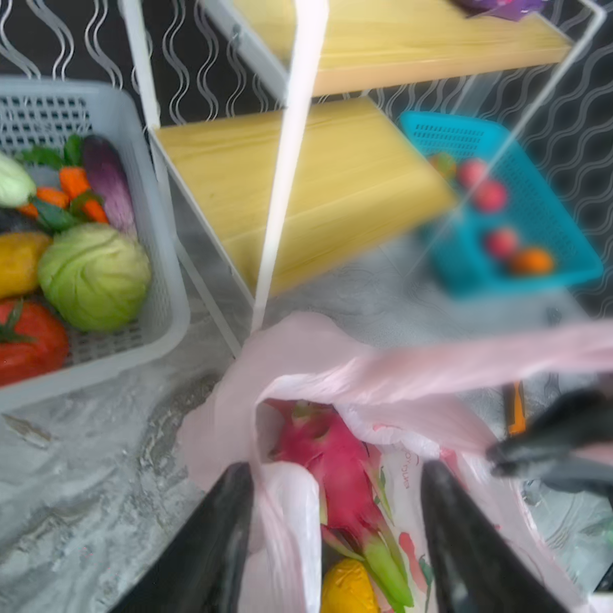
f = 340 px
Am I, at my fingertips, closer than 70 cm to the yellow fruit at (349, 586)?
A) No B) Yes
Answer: B
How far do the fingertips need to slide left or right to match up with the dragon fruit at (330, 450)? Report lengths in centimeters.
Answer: left 0.6 cm
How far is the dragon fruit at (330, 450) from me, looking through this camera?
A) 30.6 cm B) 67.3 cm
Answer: A
